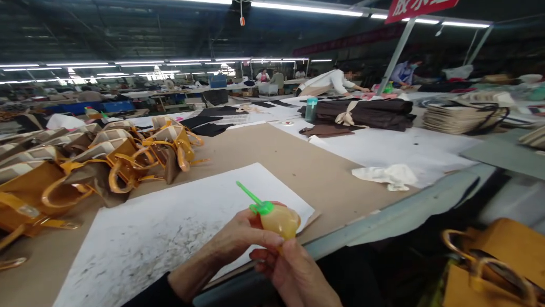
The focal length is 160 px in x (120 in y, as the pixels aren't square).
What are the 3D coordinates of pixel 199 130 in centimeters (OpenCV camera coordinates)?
(-48.9, -20.1, 101.7)

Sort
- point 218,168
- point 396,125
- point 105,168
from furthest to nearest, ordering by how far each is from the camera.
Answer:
point 396,125
point 218,168
point 105,168

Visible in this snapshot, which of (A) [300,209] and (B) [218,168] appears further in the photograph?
(B) [218,168]

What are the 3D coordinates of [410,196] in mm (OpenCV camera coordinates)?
(378, 156, 530)

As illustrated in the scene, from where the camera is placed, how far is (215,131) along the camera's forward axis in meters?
0.99

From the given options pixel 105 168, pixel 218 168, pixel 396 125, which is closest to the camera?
pixel 105 168

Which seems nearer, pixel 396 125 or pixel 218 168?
pixel 218 168

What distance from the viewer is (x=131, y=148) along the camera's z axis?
1.664 ft

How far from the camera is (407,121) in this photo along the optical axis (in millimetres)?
1090

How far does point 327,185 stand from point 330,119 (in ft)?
2.66

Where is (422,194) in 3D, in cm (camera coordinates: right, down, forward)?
(41.8, 15.1, 54.3)

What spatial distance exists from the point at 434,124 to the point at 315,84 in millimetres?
1538

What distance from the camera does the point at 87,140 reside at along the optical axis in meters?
0.55

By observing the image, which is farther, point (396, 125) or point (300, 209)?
point (396, 125)

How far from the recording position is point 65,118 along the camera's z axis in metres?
0.97

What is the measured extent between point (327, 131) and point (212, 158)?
2.278 ft

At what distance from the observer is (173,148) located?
1.691 feet

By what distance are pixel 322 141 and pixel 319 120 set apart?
41.5cm

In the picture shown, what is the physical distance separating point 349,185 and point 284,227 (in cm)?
36.8

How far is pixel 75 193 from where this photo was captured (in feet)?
1.31

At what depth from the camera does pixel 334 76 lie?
82.31 inches

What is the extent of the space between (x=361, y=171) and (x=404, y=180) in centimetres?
11.8

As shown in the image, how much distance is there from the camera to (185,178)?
562 mm
